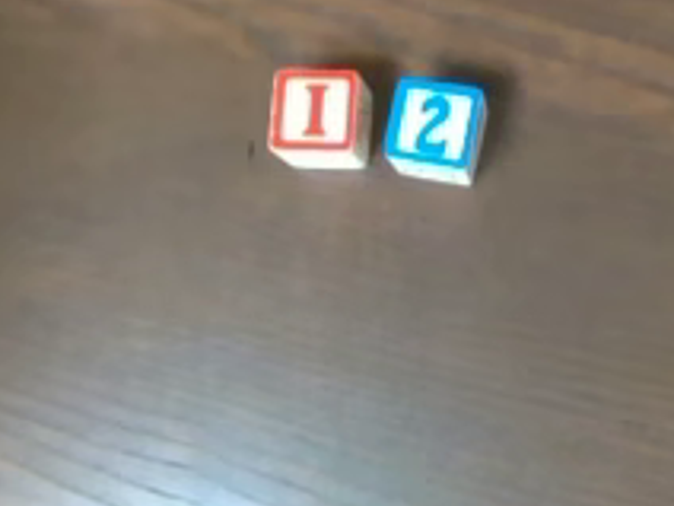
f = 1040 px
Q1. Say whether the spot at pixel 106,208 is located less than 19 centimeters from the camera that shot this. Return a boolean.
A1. False

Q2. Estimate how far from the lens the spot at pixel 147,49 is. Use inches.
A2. 16.2 inches.

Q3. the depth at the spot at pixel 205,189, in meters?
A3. 0.399 meters.

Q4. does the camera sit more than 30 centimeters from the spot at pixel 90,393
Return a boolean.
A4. True

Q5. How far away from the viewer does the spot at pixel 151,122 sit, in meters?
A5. 0.407 meters.

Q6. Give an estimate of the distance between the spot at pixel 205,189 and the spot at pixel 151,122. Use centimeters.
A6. 3.6 centimeters.

